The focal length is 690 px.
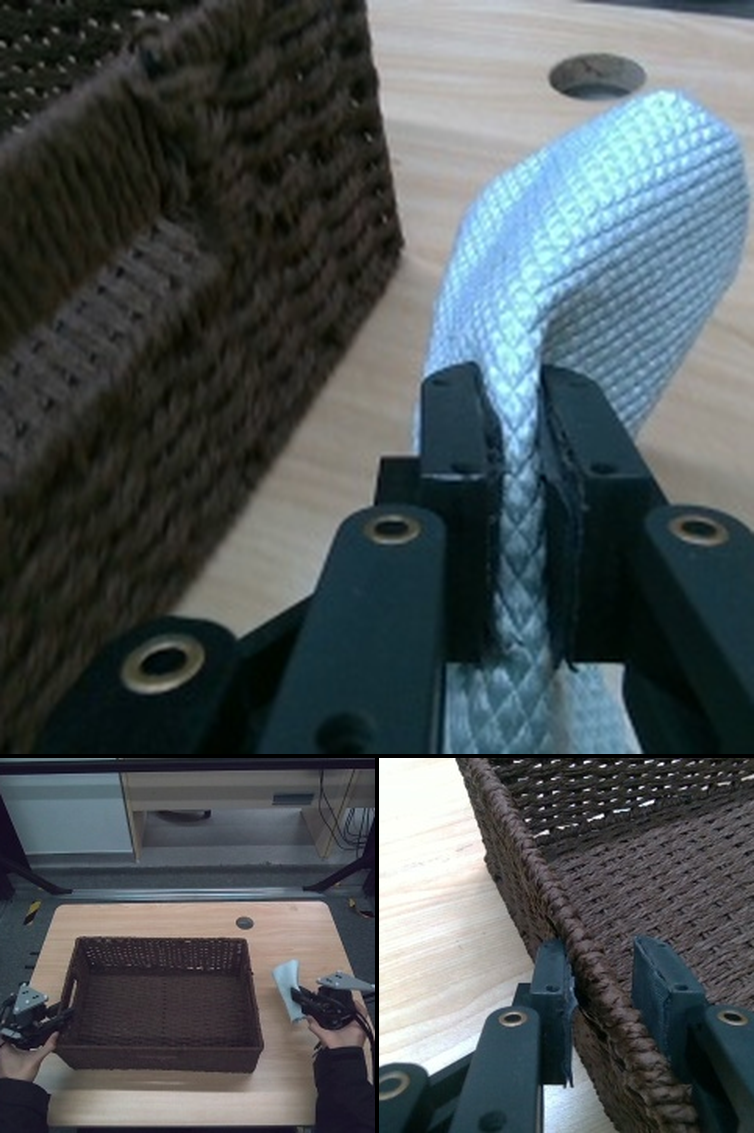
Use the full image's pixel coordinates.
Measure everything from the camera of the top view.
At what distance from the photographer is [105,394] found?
0.157 metres

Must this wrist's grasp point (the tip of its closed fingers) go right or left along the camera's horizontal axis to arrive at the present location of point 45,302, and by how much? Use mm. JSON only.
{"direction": "left", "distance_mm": 83}

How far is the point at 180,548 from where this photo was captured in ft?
0.629

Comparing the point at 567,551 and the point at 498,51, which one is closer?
the point at 567,551

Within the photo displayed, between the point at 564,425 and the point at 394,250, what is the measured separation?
19.0cm

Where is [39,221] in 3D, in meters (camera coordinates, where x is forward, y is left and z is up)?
(0.132, 0.062, 0.029)

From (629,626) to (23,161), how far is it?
0.408 ft

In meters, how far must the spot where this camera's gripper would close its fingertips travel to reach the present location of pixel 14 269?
0.091

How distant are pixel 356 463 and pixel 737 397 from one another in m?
0.123

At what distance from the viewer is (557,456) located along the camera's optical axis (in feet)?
0.272

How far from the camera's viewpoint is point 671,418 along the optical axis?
20.7 cm

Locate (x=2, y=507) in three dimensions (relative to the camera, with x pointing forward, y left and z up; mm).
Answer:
(141, 73, -26)

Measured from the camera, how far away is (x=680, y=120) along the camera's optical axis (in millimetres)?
121

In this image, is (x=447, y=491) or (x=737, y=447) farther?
(x=737, y=447)

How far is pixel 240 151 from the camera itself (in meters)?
0.173

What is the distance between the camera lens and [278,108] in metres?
0.182

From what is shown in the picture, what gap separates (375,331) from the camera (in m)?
0.252

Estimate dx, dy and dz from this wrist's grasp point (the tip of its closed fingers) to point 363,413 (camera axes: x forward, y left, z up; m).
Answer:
(0.118, 0.024, -0.006)

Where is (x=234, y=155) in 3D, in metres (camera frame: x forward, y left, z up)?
(0.171, 0.034, 0.054)

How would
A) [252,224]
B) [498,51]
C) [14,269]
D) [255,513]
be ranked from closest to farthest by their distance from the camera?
[14,269] < [252,224] < [255,513] < [498,51]

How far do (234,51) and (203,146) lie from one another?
2.4 cm

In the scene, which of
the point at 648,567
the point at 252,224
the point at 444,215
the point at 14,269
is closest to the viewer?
the point at 648,567

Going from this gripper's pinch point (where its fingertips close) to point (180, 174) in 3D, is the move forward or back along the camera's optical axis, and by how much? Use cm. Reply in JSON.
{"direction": "forward", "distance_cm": 4.8}

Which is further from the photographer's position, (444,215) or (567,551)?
(444,215)

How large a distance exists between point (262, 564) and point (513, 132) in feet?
0.757

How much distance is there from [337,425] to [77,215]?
11.1 cm

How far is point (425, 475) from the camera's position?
0.076 metres
